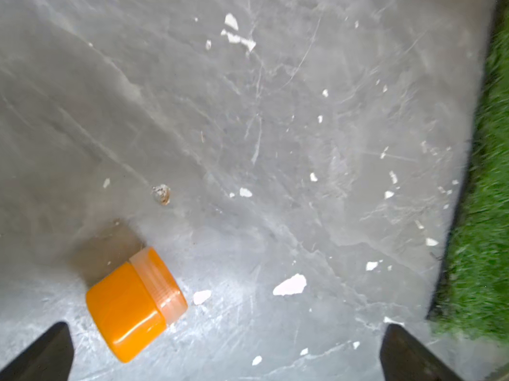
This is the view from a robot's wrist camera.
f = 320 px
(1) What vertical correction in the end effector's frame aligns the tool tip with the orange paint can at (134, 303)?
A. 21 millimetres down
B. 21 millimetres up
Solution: A
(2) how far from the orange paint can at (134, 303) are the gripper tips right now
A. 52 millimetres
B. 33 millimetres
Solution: A
